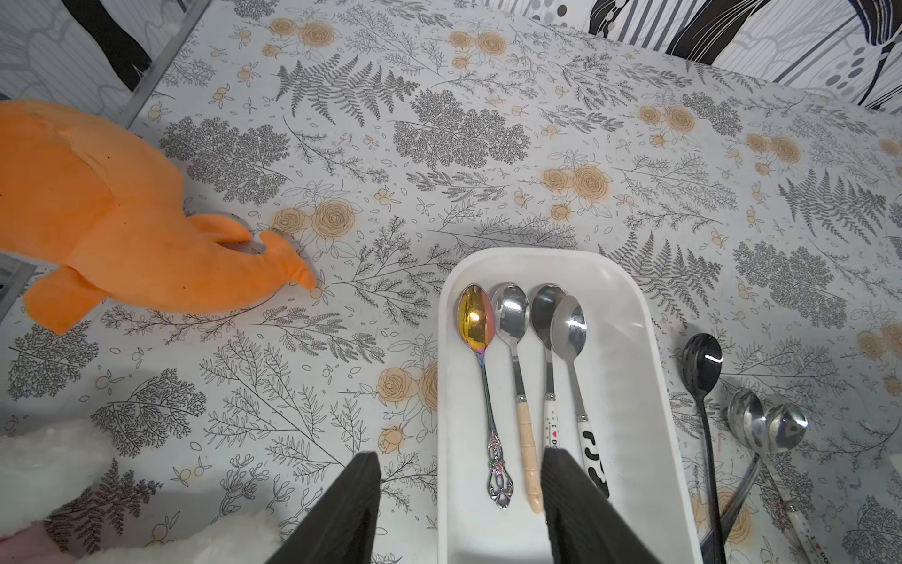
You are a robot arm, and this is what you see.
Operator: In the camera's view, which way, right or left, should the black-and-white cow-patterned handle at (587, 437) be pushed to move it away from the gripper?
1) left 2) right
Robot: 2
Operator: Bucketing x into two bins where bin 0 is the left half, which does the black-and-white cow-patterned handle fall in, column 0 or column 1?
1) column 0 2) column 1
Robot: 2
